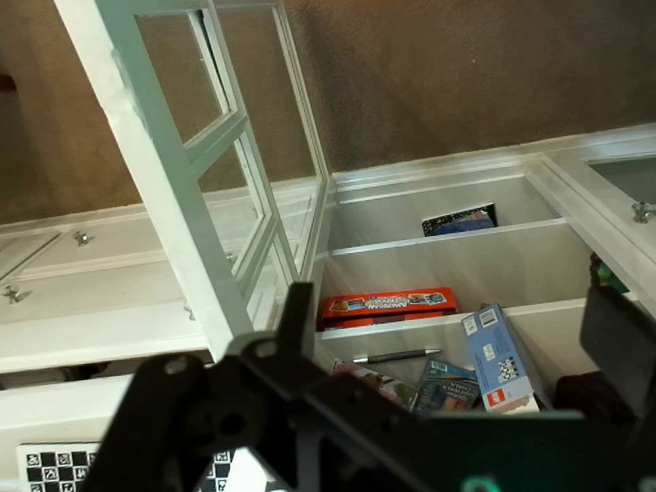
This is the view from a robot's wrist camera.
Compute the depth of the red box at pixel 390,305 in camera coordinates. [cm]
About 100.0 centimeters from the camera.
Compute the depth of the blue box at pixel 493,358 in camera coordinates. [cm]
About 62.9 centimeters from the camera.
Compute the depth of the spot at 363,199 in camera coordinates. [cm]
About 125.9 centimeters from the camera.
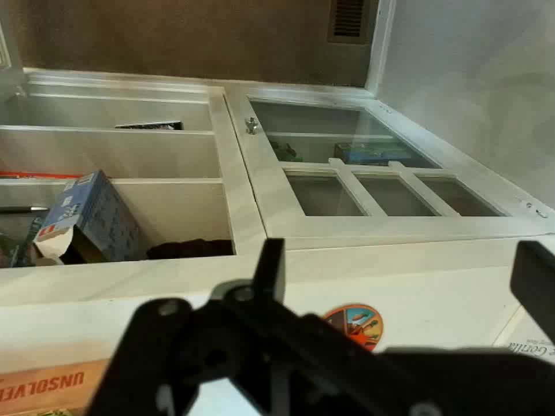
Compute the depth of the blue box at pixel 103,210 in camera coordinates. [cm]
About 68.8 centimeters from the camera.
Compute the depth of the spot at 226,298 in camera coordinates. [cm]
About 11.6 centimeters from the camera.
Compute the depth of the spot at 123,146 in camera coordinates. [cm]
About 102.1 centimeters from the camera.
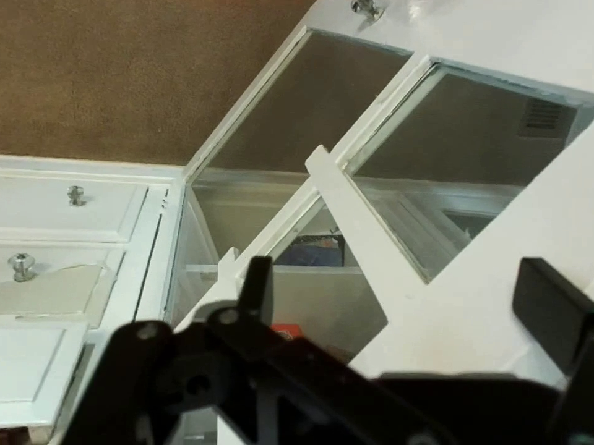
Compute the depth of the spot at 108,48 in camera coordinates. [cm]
About 94.0 centimeters from the camera.
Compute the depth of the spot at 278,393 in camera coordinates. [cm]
About 9.1 centimeters from the camera.
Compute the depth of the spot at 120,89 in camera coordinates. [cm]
About 97.7 centimeters from the camera.
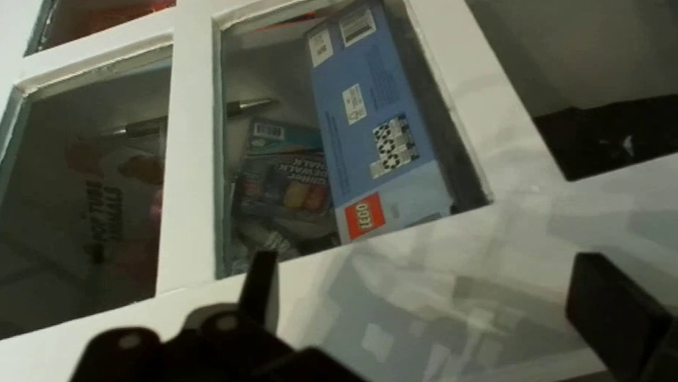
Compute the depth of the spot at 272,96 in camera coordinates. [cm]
About 40.7 centimeters from the camera.
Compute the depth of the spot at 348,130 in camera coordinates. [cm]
About 30.1 centimeters from the camera.
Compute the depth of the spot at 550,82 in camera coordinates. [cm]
About 45.3 centimeters from the camera.
